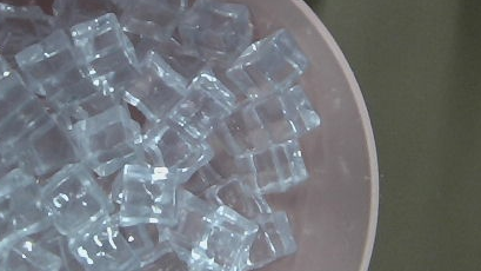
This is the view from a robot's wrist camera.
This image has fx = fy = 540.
How much jaw opening does the ice at (215, 28) require in cm? Reply in plain English. The ice at (215, 28) measures 3.1 centimeters across.
